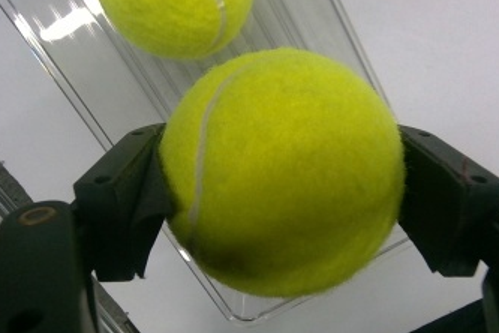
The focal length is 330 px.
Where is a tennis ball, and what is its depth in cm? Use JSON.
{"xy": [179, 21], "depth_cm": 12.4}
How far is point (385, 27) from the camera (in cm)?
18.3
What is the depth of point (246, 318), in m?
0.230
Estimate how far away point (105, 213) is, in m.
0.073
